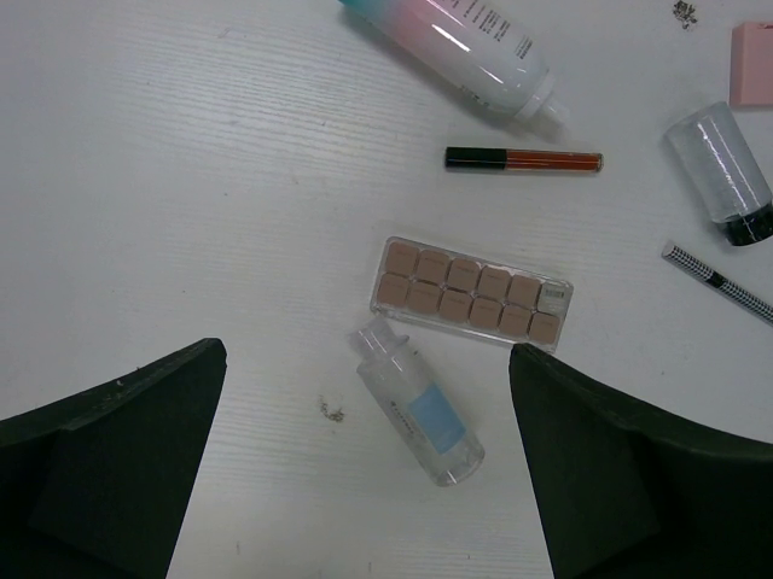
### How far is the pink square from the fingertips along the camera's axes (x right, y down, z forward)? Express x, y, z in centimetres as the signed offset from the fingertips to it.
(24.9, -18.8, 15.7)

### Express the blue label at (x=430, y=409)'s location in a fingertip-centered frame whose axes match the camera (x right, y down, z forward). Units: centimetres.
(3.5, 5.1, 13.6)

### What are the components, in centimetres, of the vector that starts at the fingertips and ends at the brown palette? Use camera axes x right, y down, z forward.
(3.8, -2.4, 15.5)

